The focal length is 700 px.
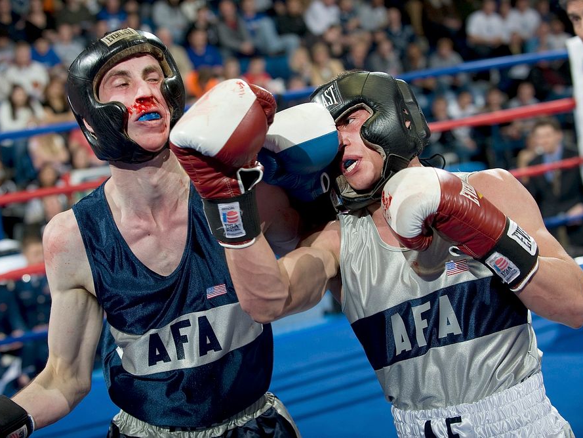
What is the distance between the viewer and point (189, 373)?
71.1 inches

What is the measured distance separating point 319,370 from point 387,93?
6.29 ft

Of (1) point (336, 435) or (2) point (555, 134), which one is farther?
(2) point (555, 134)

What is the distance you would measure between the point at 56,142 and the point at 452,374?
515 cm

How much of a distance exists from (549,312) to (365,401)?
4.89 feet

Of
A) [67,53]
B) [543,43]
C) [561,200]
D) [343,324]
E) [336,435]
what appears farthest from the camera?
[543,43]

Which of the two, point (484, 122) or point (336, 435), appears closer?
point (336, 435)

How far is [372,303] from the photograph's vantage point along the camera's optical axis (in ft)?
5.93

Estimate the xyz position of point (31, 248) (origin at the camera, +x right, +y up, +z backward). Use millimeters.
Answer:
(-1682, -191, -4491)

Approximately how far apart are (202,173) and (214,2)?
8402 millimetres

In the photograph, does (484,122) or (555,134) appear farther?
(555,134)

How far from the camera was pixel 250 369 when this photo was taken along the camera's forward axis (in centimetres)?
187

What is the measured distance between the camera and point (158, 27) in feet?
27.5

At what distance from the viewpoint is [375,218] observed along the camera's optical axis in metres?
1.91

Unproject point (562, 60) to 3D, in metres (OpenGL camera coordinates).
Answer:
(3.36, 1.96, -8.63)

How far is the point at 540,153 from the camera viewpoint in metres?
5.44

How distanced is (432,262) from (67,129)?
97.5 inches

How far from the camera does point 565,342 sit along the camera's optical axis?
133 inches

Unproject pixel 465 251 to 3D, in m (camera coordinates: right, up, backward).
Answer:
(0.41, -0.08, -1.63)

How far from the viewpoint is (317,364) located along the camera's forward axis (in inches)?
137

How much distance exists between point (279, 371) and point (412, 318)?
178 cm

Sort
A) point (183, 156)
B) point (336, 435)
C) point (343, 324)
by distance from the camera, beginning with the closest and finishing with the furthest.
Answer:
point (183, 156) < point (336, 435) < point (343, 324)

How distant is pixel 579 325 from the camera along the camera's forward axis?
1772mm
